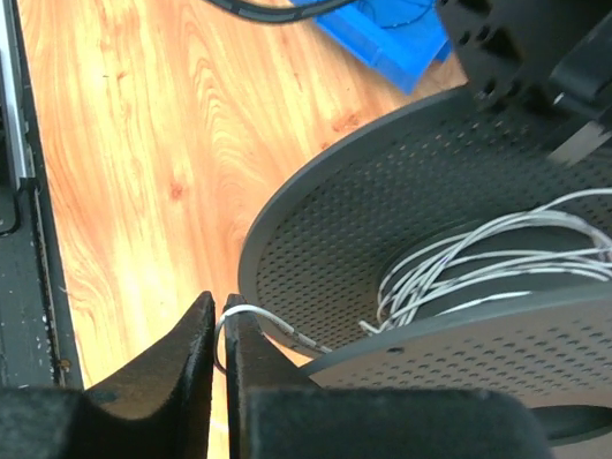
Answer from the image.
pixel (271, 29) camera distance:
485 mm
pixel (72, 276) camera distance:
419 mm
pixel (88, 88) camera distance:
459 mm
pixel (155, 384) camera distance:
77 mm
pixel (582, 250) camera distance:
167 mm
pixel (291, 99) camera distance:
470 mm
